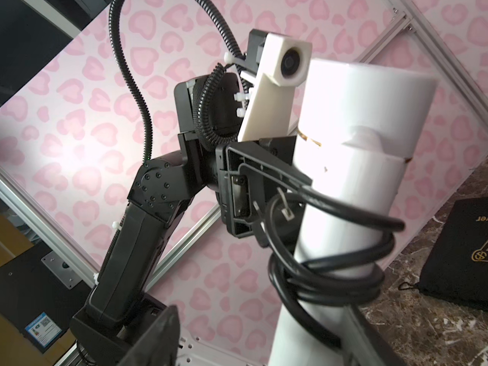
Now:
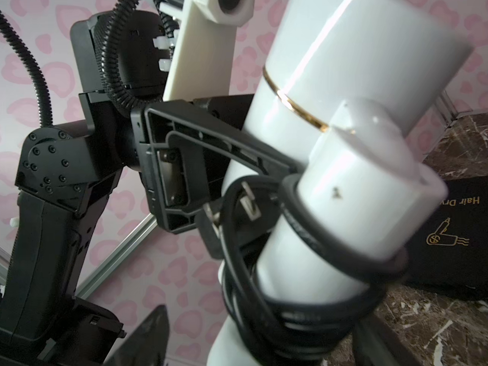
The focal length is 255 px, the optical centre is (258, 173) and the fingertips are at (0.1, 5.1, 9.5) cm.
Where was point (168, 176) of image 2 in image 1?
[237, 195]
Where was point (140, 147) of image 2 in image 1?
[220, 173]
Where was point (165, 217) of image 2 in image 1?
[232, 225]
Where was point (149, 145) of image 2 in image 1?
[226, 172]
